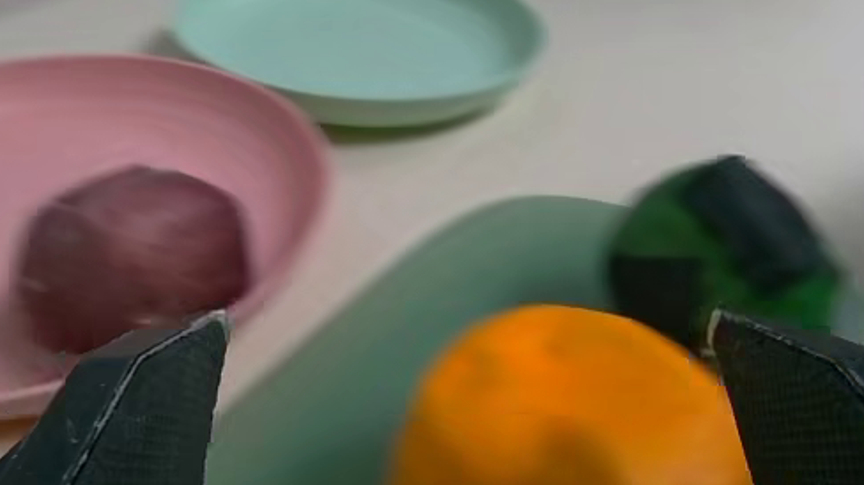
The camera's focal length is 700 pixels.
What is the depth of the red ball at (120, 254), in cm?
18.7
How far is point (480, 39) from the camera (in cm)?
39.8
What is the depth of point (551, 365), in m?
0.138
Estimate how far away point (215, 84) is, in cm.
30.4
